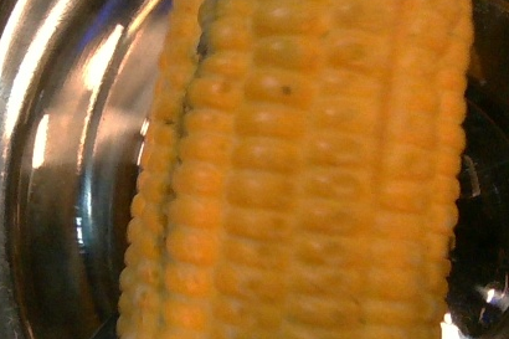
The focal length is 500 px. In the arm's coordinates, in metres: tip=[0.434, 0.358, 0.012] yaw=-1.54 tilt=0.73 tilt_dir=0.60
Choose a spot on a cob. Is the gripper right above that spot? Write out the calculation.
Cob: pixel (301, 217)
Where the gripper would land: (251, 320)
Error right in the picture ≈ 0.020 m
Error up in the picture ≈ 0.019 m
Picture right, in the arm's axes = (cos(yaw), sin(yaw)) = (cos(-1.54), sin(-1.54)) = (0.031, -1.000)
Picture up, in the arm's axes = (-sin(yaw), cos(yaw)) = (1.000, 0.031)
Move = error right * picture right + error up * picture up = 0.020 * (0.031, -1.000) + 0.019 * (1.000, 0.031) = (0.020, -0.019) m
Goal = tip + move = (0.434, 0.358) + (0.020, -0.019) = (0.454, 0.339) m
Distance to move = sqrt(0.020^2 + (-0.019)^2) = 0.028 m
Lined up (within 0.02 m)? 0.028 >= 0.02, so no
